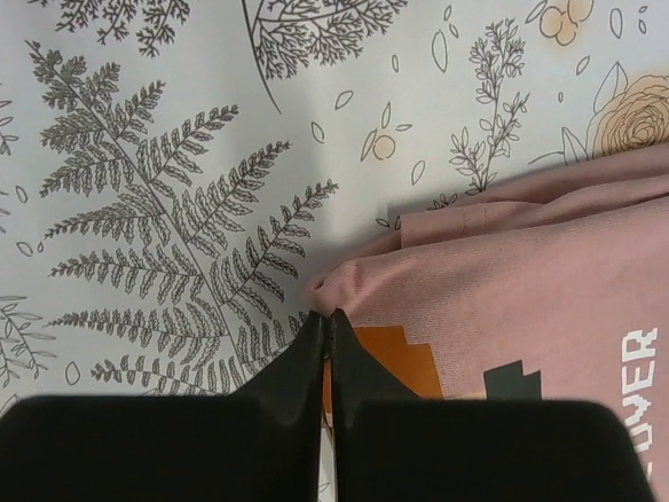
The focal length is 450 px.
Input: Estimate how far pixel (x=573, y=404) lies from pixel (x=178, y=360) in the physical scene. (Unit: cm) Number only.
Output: 14.5
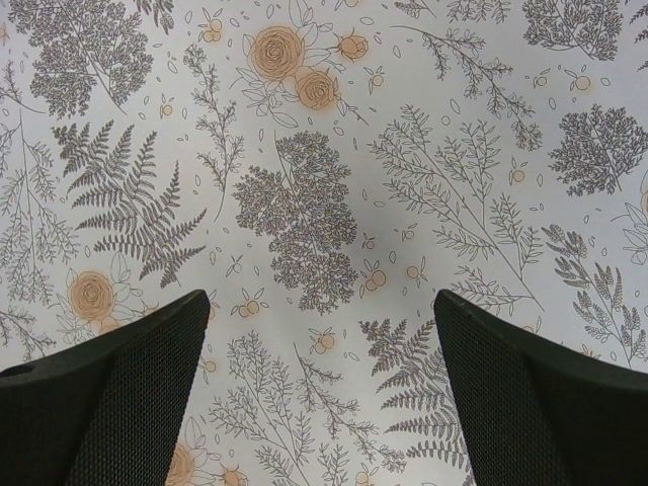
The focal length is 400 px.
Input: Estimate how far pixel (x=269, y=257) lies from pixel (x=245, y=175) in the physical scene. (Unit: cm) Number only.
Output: 6.3
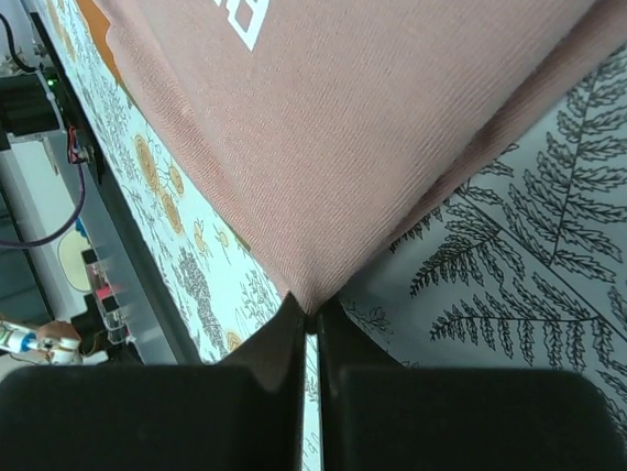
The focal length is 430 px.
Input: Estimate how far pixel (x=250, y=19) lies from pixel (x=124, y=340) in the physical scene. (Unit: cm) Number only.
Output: 104.6
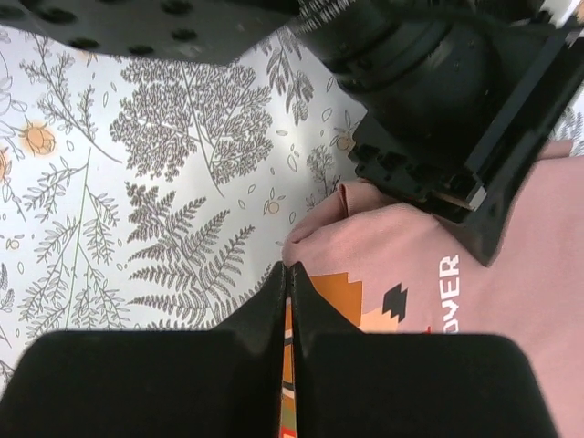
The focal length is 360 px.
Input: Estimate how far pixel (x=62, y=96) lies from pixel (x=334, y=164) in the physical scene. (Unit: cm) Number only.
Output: 18.4
